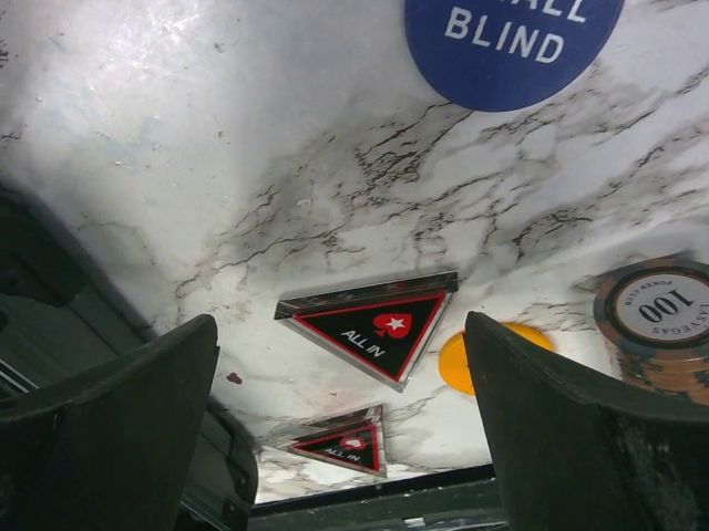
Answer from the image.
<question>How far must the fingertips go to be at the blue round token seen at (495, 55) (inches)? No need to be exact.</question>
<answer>4 inches</answer>
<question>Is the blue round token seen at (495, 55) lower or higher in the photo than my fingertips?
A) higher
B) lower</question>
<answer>A) higher</answer>
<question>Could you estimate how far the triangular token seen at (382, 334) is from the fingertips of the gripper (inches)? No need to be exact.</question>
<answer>1 inch</answer>
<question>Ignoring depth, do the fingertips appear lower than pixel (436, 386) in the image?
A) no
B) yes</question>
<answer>A) no</answer>
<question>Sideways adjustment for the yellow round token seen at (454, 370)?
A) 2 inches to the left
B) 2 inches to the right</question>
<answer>B) 2 inches to the right</answer>
